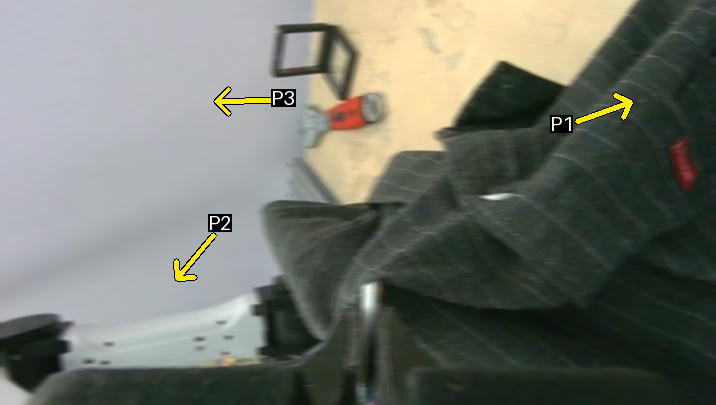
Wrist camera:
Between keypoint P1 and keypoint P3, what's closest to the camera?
keypoint P1
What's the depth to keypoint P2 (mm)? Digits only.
855
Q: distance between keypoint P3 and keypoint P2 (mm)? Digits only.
320
